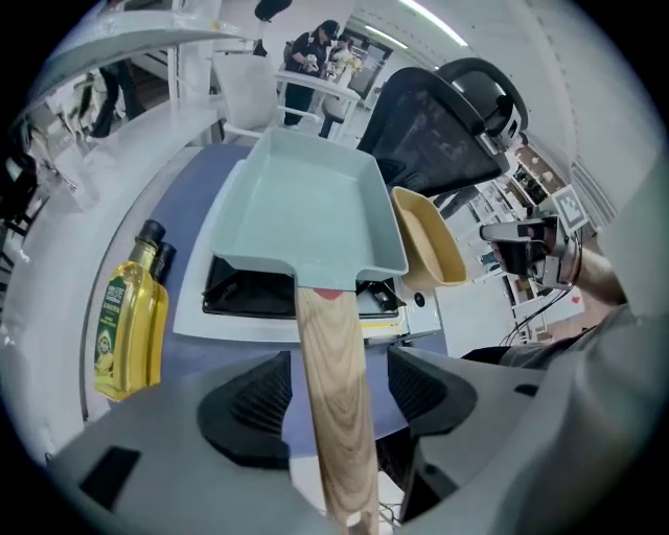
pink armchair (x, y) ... Not in view.
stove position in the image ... 249,298
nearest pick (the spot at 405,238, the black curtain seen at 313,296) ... Black curtain not found.
